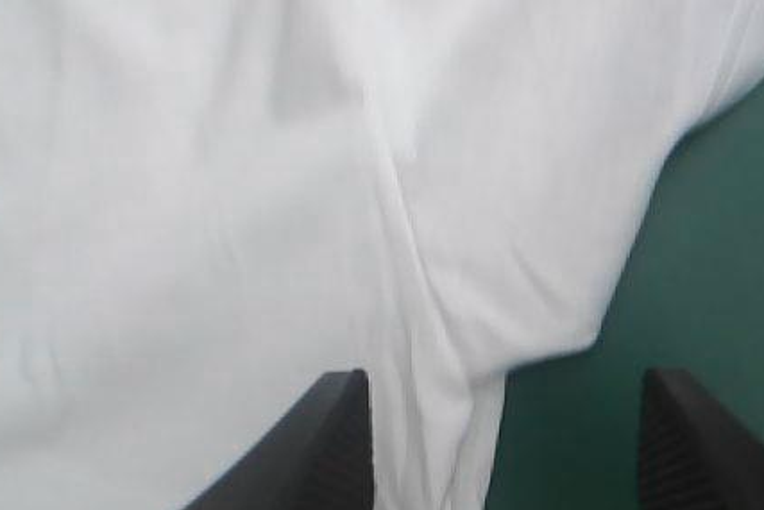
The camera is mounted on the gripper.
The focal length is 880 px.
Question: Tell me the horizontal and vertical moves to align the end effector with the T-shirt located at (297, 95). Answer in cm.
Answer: left 5.3 and up 1.6

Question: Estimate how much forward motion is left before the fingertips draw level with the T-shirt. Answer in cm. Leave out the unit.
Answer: 13.0

